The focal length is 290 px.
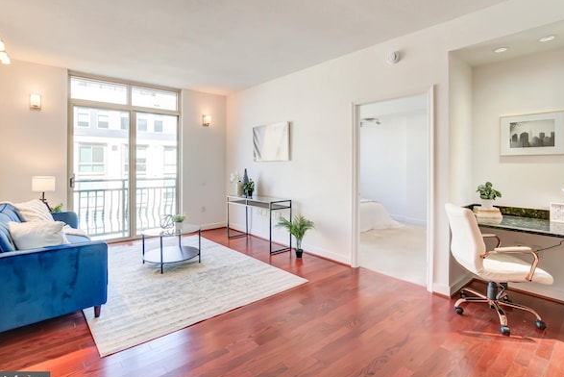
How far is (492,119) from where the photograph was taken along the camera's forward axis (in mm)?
3219

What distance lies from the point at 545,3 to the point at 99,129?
590cm

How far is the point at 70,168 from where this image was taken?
4.74m

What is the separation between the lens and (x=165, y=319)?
254 centimetres

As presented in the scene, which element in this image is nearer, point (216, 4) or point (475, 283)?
point (216, 4)

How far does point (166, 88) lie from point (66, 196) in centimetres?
253

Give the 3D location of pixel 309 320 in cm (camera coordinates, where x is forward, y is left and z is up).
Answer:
(250, -24, -114)

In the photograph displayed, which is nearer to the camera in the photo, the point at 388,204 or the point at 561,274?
the point at 561,274

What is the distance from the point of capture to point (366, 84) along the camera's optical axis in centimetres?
358

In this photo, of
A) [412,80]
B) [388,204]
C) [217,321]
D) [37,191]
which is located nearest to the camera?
[217,321]

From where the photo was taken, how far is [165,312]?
266 cm

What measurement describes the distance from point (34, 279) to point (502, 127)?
4.60m

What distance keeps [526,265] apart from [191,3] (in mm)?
3733

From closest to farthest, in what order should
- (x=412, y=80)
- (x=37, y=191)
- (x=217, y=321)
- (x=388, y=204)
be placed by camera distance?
(x=217, y=321) → (x=412, y=80) → (x=37, y=191) → (x=388, y=204)

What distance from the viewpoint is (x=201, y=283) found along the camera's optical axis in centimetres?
328

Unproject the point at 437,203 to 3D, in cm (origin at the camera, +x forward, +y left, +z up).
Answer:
(298, -163, -16)

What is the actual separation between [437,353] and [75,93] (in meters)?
5.87

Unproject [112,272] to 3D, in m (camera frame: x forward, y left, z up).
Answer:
(3.62, 2.06, -1.03)

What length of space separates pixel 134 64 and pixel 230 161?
8.31ft

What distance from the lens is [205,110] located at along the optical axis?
6.04 m

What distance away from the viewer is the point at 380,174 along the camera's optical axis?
7.37 meters

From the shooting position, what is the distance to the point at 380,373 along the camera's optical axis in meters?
1.84
